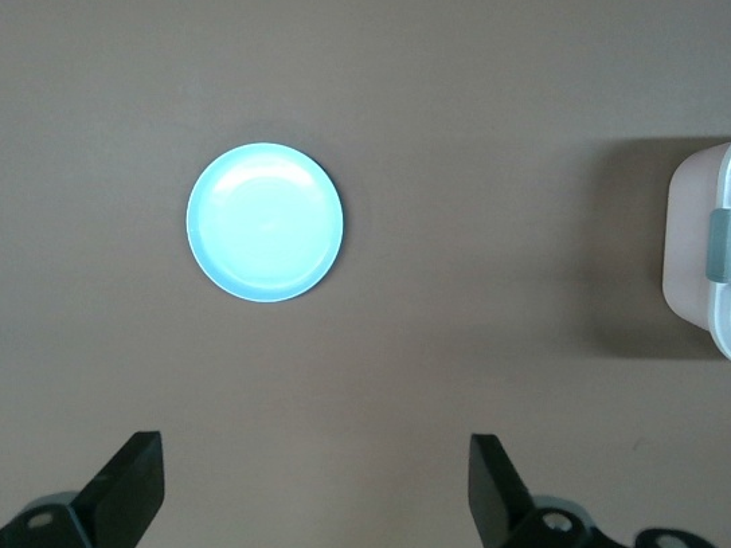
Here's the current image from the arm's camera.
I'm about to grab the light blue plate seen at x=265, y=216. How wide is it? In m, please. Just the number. 0.184
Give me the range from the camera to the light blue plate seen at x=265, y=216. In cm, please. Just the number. 62.0
